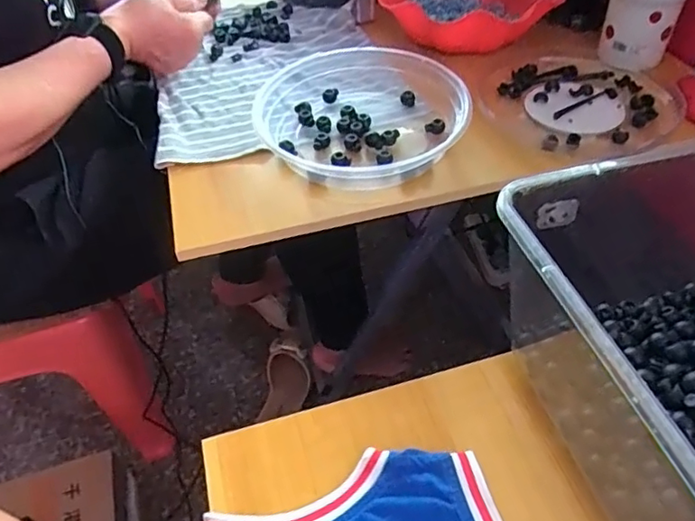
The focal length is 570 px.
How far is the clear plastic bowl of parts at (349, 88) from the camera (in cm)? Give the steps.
Endpoints: (251, 118), (471, 118)
Real size ≈ 21.8 cm
Size in the image = 471 − 251 = 220 px
Depth = focal length × real size / size in the image = 570 × 21.8 / 220 = 56.5 cm
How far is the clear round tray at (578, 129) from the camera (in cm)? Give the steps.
Endpoints: (486, 82), (668, 135)
Real size ≈ 20.8 cm
Size in the image = √((668 − 486)² + (135 − 82)²) = 190 px
Depth = focal length × real size / size in the image = 570 × 20.8 / 190 = 62.4 cm
